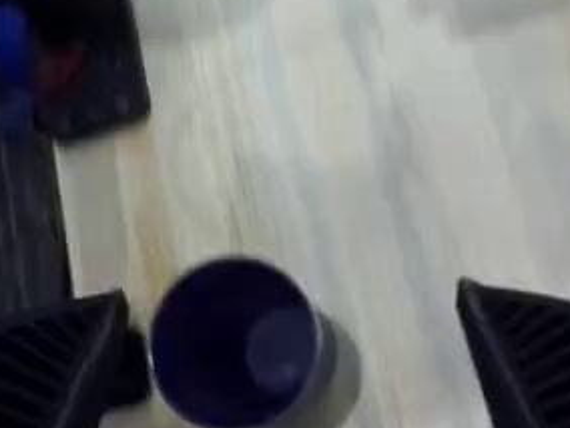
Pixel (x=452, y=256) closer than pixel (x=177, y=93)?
Yep
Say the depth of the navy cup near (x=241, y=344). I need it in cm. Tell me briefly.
Looks like 40.2 cm.
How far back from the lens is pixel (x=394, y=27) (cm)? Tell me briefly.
Pixel (x=394, y=27) sits about 44.0 cm away.
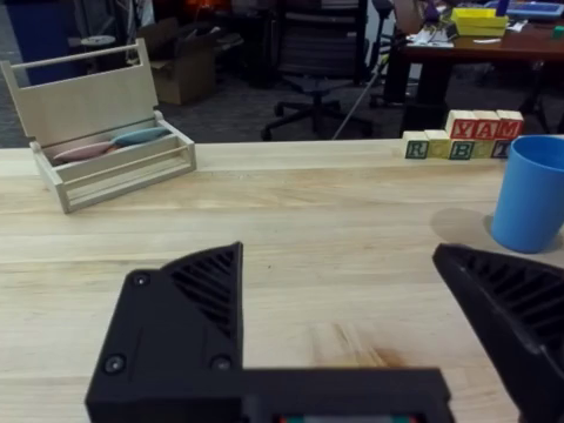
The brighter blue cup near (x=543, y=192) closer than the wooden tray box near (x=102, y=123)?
Yep
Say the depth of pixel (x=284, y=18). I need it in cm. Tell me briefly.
Looks like 218.3 cm.
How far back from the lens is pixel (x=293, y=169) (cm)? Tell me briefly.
Pixel (x=293, y=169) sits about 60.4 cm away.
